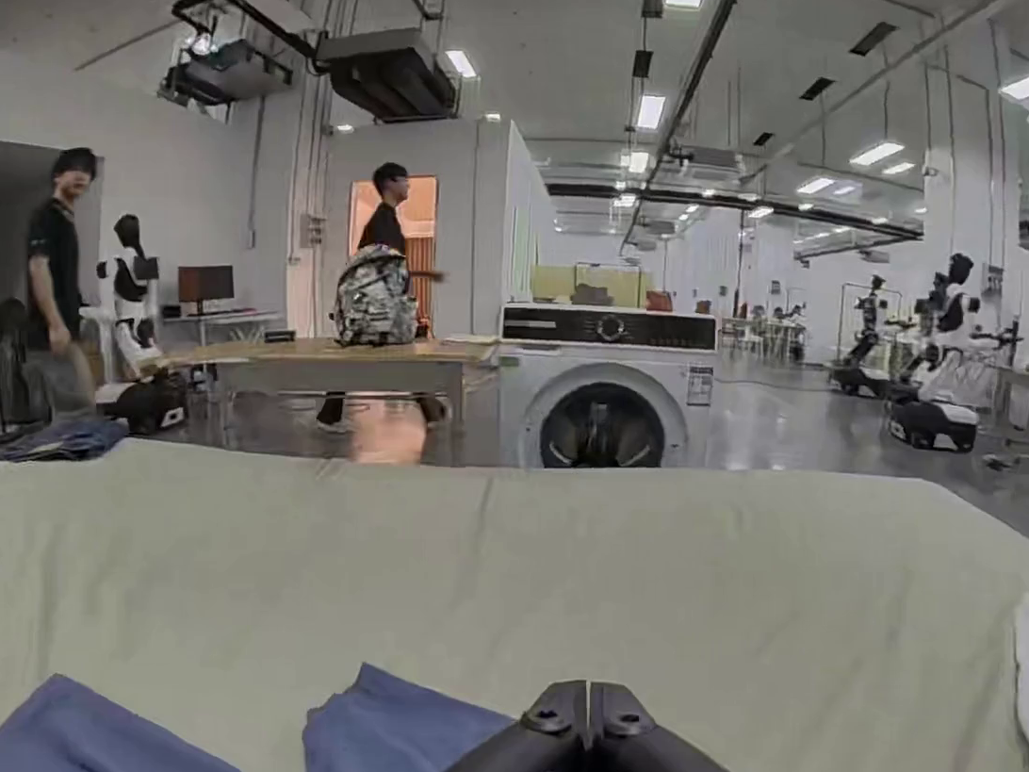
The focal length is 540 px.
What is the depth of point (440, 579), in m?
0.54
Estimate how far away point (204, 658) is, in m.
0.37
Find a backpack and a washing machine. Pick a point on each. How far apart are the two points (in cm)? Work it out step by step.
Backpack: pixel (375, 308), depth ≈ 133.1 cm
Washing machine: pixel (596, 384), depth ≈ 144.2 cm
Offset across the image ≈ 62.2 cm
Depth offset = 144.2 - 133.1 = 11.1 cm
Straight-line distance = √(offset across the image² + depth offset²) = √(62.2² + 11.1²) = 63.2 cm
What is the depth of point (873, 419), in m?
4.78
